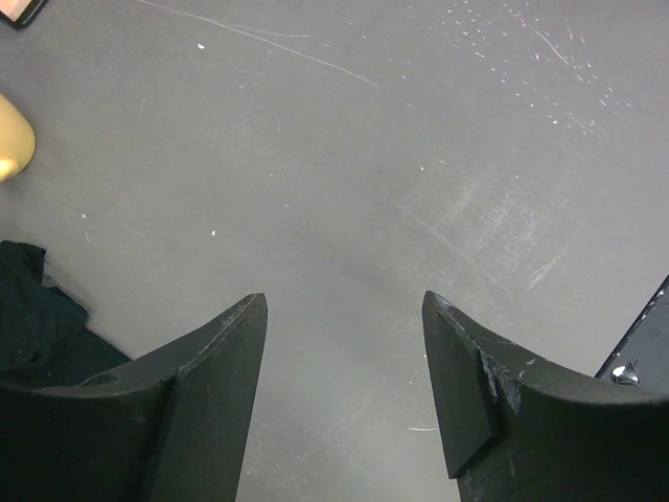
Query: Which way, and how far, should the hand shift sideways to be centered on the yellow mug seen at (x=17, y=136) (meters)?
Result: left: 0.249
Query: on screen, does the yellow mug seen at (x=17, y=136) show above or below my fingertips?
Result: above
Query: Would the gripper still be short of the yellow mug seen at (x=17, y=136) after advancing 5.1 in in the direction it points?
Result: yes
